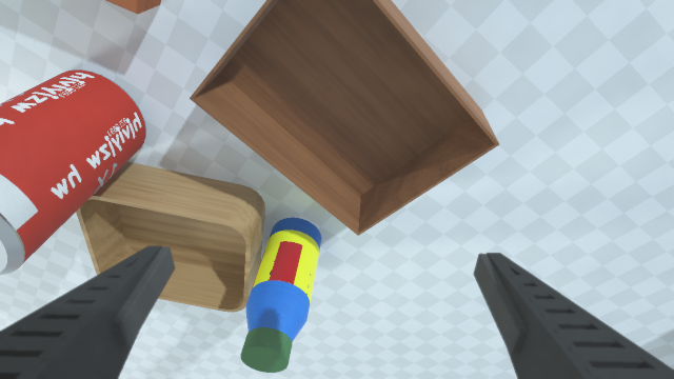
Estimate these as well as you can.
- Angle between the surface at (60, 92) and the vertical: 0°
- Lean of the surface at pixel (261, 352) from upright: 88°
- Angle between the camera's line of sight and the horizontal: 53°
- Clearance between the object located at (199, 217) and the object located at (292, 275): 0.7 cm
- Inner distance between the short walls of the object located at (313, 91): 13.0 cm
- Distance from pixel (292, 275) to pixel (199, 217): 7.5 cm
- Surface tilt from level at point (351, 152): 0°
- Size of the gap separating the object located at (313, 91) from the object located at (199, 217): 5.8 cm
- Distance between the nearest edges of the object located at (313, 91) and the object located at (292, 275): 4.9 cm
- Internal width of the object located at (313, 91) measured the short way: 10.1 cm
